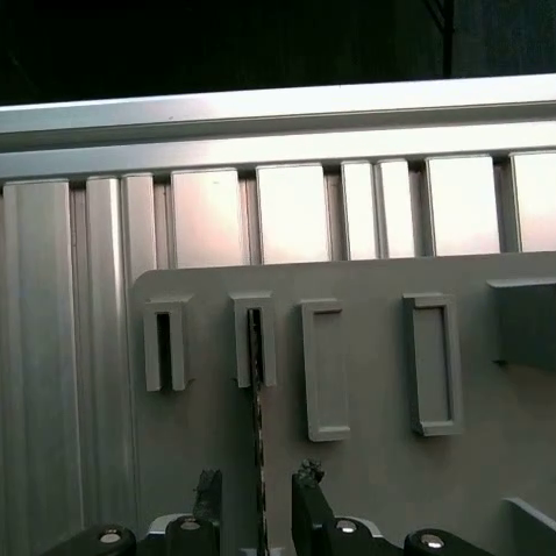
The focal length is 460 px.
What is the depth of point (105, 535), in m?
0.111
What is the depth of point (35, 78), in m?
1.059
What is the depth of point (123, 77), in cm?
105.4
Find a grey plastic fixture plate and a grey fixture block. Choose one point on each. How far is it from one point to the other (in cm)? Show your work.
Grey plastic fixture plate: pixel (511, 436), depth: about 20.3 cm
Grey fixture block: pixel (430, 314), depth: about 19.6 cm
Offset across the image: about 6.8 cm
Depth offset = 20.3 - 19.6 = 0.7 cm
Straight-line distance = sqrt(offset across the image^2 + depth offset^2) = sqrt(6.8^2 + 0.7^2) = 6.8 cm
